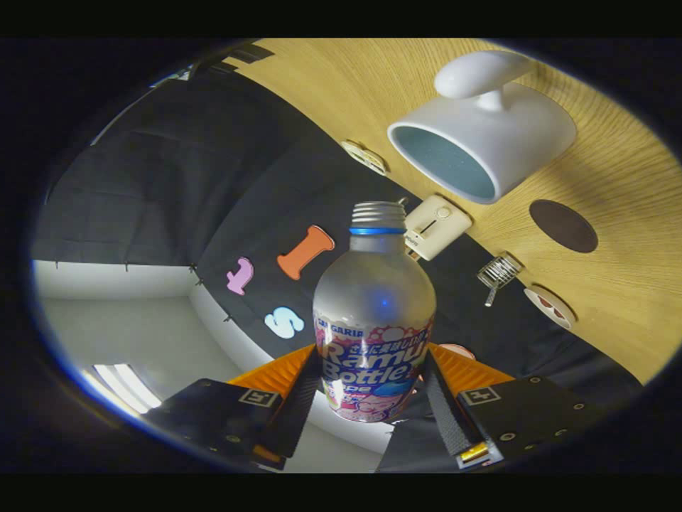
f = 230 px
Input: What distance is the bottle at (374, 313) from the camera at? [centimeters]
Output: I'd estimate 9.8 cm.
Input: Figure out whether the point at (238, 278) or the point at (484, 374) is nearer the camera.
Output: It looks like the point at (484, 374) is nearer.
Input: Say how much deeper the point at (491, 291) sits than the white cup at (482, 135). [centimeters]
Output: Looks like 46.7 cm.
